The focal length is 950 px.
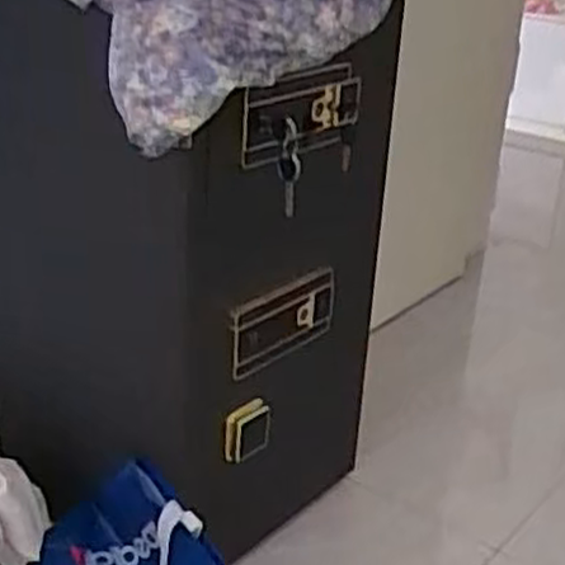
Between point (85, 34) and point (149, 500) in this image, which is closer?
point (85, 34)

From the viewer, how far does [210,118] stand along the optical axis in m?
1.009

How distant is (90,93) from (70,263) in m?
0.298

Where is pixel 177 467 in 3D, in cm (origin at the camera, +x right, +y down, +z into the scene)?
(-16.4, 28.9, 146.9)

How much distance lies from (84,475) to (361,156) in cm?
67.5

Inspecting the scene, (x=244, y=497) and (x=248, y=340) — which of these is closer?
(x=248, y=340)

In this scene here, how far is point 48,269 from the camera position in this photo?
1.379 metres

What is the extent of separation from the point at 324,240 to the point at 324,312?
0.510ft

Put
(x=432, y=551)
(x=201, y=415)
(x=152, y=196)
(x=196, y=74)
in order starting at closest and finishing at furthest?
(x=196, y=74), (x=152, y=196), (x=201, y=415), (x=432, y=551)

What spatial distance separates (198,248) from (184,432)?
0.313m

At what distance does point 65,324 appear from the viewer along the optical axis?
1398 millimetres

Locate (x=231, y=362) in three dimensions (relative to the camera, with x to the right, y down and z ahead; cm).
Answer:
(-7.0, 11.0, 130.0)

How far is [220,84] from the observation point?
1.001m

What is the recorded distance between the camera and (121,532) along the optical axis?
1306 millimetres

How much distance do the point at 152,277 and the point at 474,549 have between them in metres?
0.701

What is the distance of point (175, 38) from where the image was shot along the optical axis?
98.9 cm

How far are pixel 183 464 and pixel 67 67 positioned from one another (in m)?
0.635

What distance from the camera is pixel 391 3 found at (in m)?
1.210

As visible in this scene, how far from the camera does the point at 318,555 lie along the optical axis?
150.7 cm

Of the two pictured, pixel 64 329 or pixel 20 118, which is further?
pixel 64 329

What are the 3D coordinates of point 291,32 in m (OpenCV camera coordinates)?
(0.010, -0.283, 1.088)

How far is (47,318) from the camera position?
4.618 feet

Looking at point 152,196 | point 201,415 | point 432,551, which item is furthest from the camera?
point 432,551
